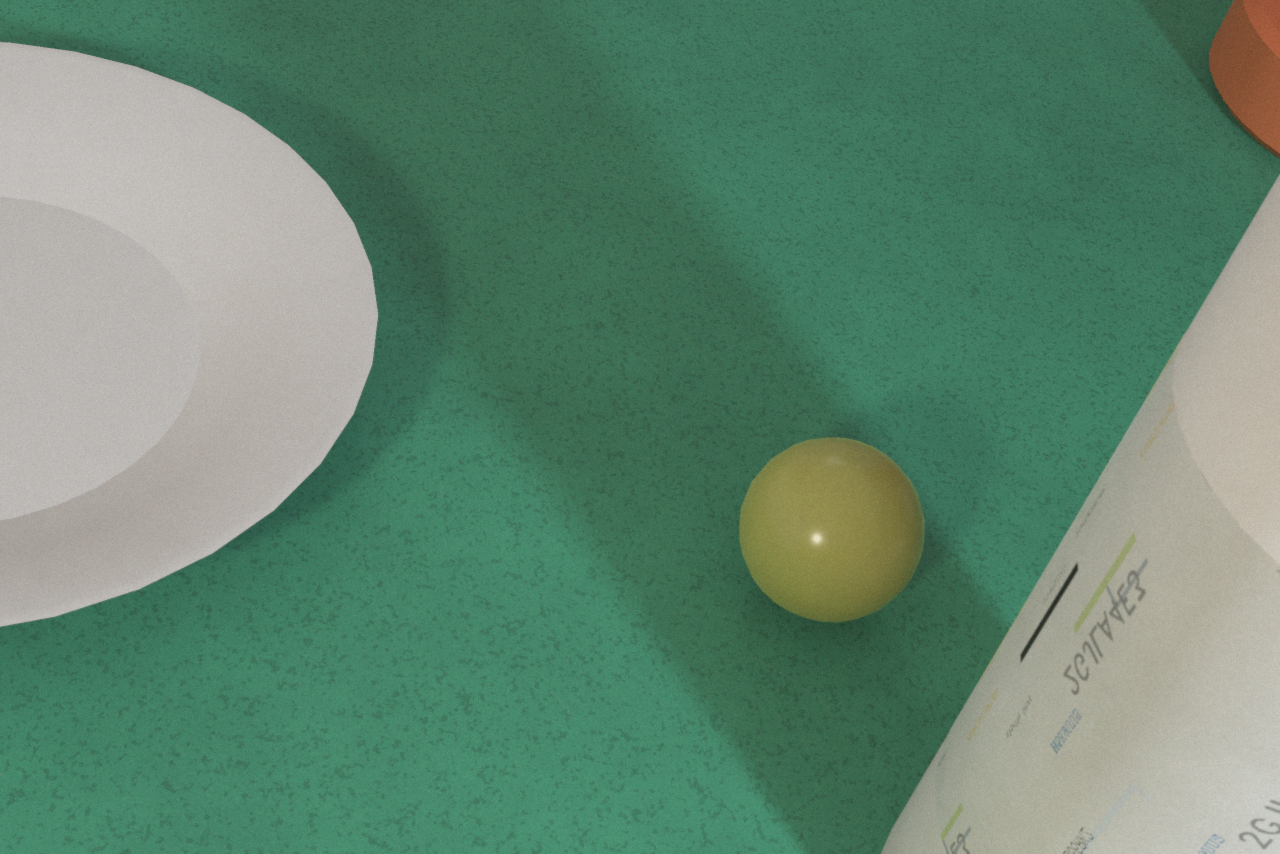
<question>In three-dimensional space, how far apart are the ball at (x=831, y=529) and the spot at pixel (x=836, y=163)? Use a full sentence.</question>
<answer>The Euclidean distance from the ball at (x=831, y=529) to the spot at pixel (x=836, y=163) measures 0.189 meters.</answer>
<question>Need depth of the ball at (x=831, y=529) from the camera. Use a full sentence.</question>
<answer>In camera coordinates, the ball at (x=831, y=529) has a depth of 0.365 meters.</answer>
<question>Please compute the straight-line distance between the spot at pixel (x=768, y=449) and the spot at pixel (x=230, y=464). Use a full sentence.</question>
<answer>Taking depth into account, the spot at pixel (x=768, y=449) and the spot at pixel (x=230, y=464) are 0.137 meters apart.</answer>
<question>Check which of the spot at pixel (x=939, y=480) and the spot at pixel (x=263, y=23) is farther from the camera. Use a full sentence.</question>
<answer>Of the spot at pixel (x=939, y=480) and the spot at pixel (x=263, y=23), the more distant from the viewpoint is the spot at pixel (x=263, y=23).</answer>
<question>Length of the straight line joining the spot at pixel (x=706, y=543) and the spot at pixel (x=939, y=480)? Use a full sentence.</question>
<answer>The 3D distance between the spot at pixel (x=706, y=543) and the spot at pixel (x=939, y=480) comes to 0.070 meters.</answer>
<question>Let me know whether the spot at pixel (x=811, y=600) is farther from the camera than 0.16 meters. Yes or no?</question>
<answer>Yes</answer>
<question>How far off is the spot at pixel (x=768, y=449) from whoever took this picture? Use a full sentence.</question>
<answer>Along the camera's viewing axis, the spot at pixel (x=768, y=449) is 0.430 meters out.</answer>
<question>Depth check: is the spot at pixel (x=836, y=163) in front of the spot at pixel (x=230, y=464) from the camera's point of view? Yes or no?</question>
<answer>No</answer>
